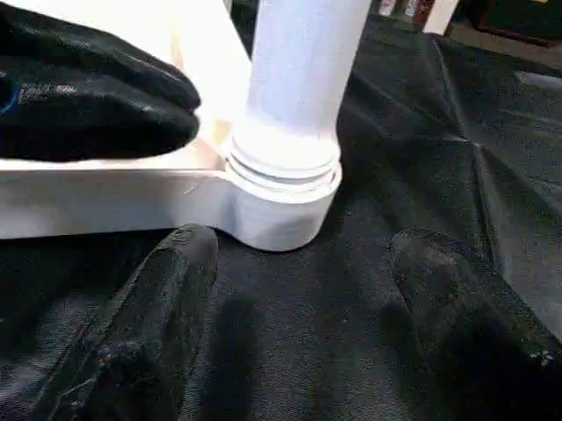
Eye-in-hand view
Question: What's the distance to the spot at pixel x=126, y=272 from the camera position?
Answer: 15.2 cm.

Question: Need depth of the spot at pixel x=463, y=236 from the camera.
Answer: 20.5 cm.

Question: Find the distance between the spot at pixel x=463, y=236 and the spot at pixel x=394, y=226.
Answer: 4.3 cm.

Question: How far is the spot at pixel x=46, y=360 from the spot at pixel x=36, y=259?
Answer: 5.0 cm.

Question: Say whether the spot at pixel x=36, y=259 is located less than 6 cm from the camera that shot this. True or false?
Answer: False.

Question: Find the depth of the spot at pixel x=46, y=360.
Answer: 12.2 cm.

